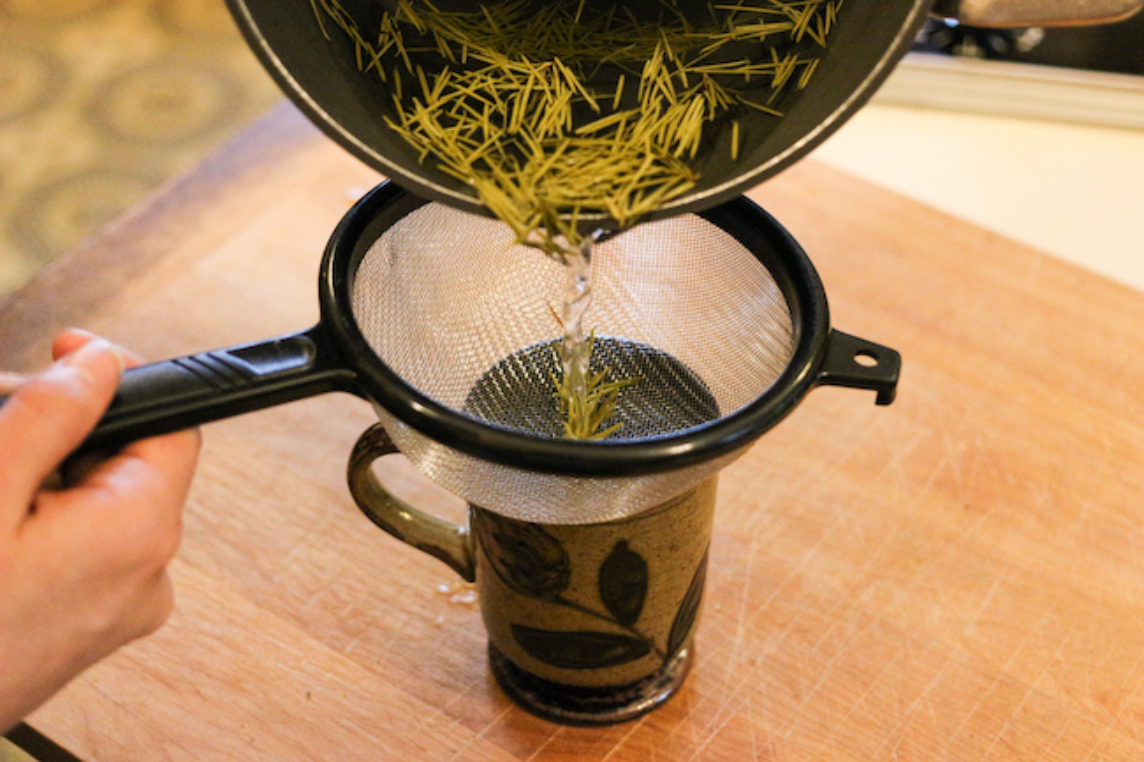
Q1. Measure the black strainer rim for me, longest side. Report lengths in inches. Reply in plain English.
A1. At its longest, the black strainer rim measures roughly 5.8 inches.

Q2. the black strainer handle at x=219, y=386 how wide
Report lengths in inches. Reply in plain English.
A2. To grasp the black strainer handle at x=219, y=386, the gripper must open about 0.8 inches.

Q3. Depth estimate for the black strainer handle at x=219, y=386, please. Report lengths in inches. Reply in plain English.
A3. The black strainer handle at x=219, y=386 appears at a camera distance of 20.2 inches.

